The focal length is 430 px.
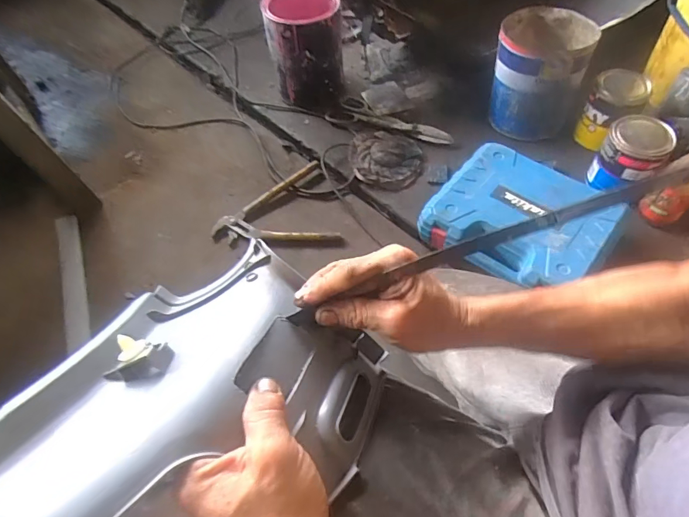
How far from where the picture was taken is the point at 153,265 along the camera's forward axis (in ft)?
2.692

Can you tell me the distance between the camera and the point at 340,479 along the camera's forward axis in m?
0.296

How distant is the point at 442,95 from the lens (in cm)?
99.9

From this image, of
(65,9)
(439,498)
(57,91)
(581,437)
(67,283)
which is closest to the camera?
(439,498)

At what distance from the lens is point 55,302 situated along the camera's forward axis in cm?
87.8

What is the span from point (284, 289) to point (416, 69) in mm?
822

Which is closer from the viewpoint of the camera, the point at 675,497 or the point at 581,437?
the point at 675,497

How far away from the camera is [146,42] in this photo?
118.5cm

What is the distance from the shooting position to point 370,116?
950 mm

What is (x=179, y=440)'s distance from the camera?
0.846ft

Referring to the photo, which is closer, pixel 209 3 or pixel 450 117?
pixel 450 117

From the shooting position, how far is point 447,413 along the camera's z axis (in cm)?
37.7

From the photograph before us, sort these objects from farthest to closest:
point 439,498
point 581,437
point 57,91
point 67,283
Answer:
point 57,91
point 67,283
point 581,437
point 439,498

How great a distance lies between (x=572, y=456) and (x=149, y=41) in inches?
52.55

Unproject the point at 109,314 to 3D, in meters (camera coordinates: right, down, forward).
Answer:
(-0.400, 0.094, 0.764)

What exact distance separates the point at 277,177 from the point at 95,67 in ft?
2.192

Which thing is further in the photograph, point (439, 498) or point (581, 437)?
point (581, 437)

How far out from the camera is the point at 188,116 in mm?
1038

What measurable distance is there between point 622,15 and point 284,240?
90.4 centimetres

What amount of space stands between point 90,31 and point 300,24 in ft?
2.569

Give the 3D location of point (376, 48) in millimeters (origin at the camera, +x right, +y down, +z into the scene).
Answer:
(79, -515, 1047)

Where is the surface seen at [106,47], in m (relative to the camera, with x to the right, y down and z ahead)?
(-0.645, -0.577, 1.199)

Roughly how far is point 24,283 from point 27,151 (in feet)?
0.854
